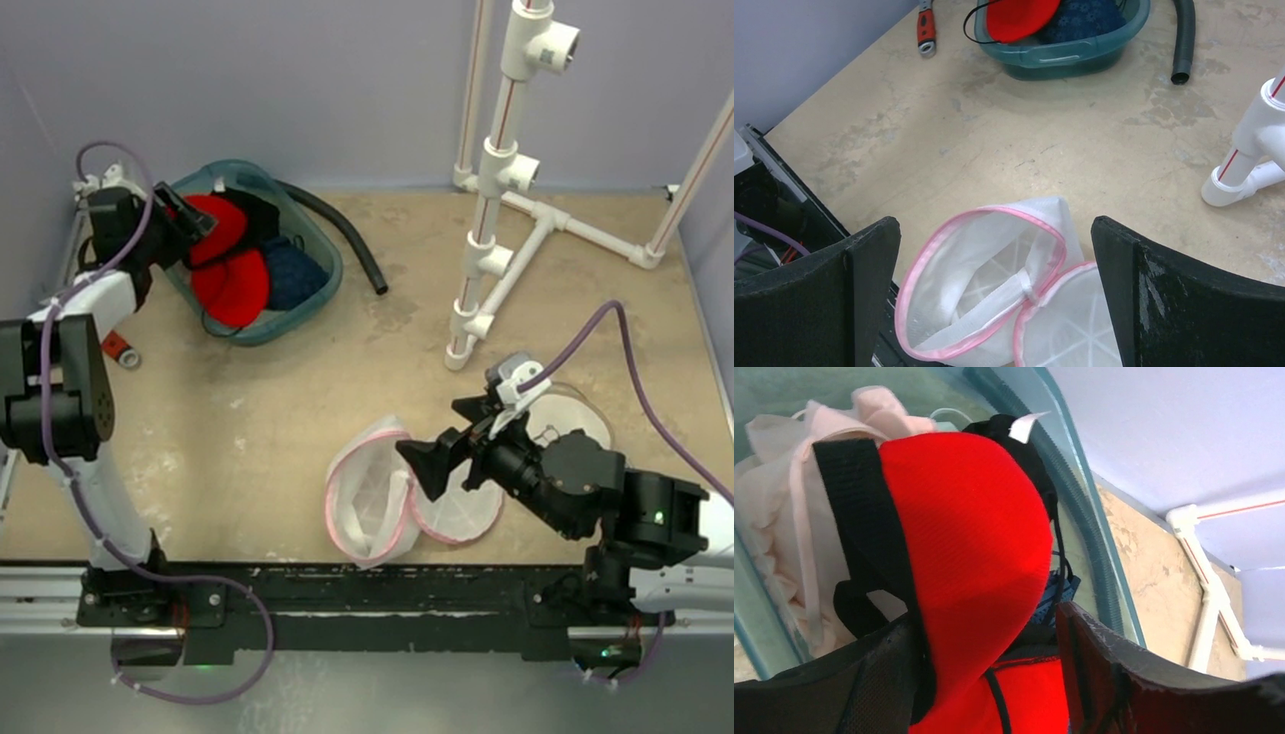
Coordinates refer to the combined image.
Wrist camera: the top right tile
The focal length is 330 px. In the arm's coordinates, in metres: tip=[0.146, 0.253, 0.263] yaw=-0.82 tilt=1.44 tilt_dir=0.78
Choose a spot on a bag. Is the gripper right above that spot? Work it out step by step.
Bag: at (981, 283)
Spot straight below the gripper: (1045, 307)
Offset right in the image ≈ -0.078 m
Offset up in the image ≈ 0.041 m
Image right, in the arm's axes = (cos(yaw), sin(yaw)) = (cos(-0.82), sin(-0.82)) = (0.682, -0.731)
Image up, in the arm's axes = (-sin(yaw), cos(yaw)) = (0.731, 0.682)
Move = offset right * image right + offset up * image up = -0.078 * (0.682, -0.731) + 0.041 * (0.731, 0.682) = (-0.023, 0.085) m
New position = tip + move = (0.146, 0.253) + (-0.023, 0.085) = (0.123, 0.338) m
Distance to move = sqrt((-0.023)^2 + 0.085^2) = 0.088 m
Lined up (within 0.02 m)? 0.088 >= 0.02, so no
